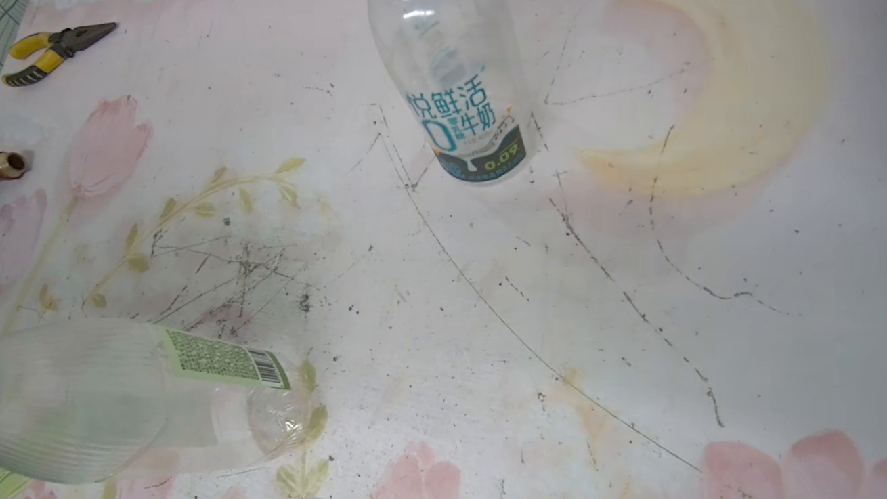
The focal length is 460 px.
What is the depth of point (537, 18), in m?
0.327
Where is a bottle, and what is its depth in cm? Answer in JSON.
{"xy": [437, 1], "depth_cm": 18.9}
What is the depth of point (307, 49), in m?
0.396
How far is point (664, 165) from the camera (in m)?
0.274
